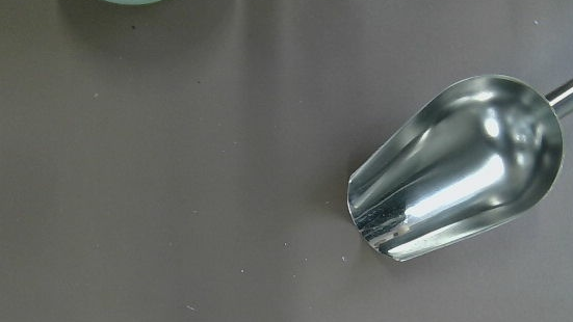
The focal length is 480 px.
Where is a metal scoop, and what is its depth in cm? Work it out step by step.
Pixel: (476, 156)
Edge pixels: (479, 77), (551, 185)
Size in pixels = sqrt((551 - 479)**2 + (185 - 77)**2) = 130 px
Real size ~ 8.5 cm
Distance from the camera = focal length * real size / size in pixels = 480 * 8.5 / 130 = 31.4 cm
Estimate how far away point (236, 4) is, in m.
0.361
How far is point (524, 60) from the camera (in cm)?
35.5
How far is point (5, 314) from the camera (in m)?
0.359
